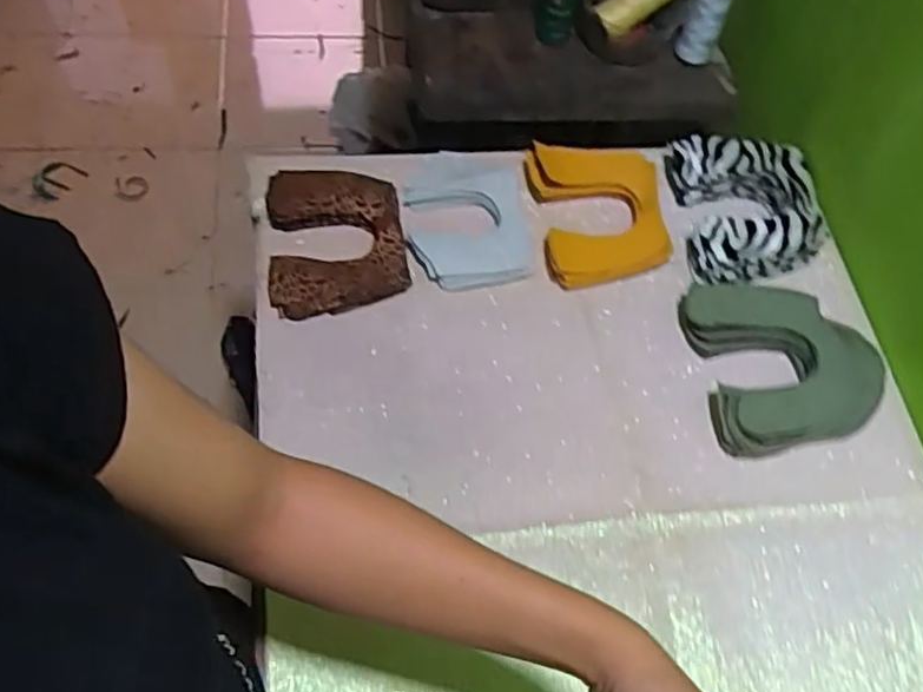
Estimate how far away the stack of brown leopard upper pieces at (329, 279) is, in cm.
75.4
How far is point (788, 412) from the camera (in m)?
0.70
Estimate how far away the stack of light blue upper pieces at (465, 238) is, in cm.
78.2
